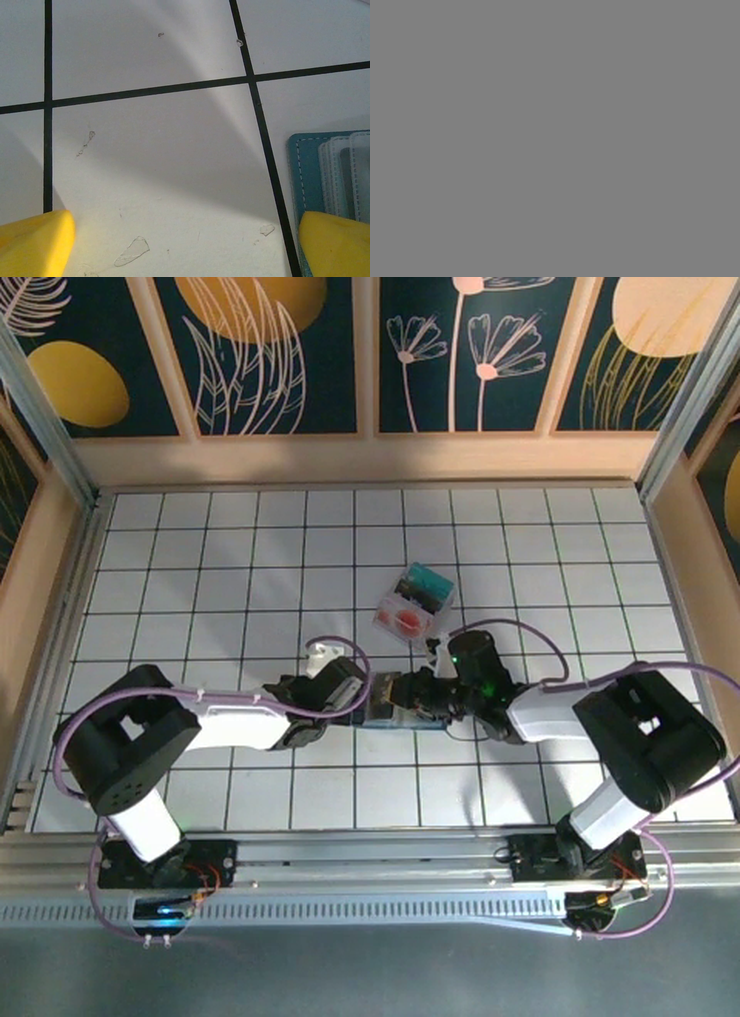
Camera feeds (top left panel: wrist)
- end effector line-up move for the card holder at [305, 174]: right 5 cm; up 1 cm
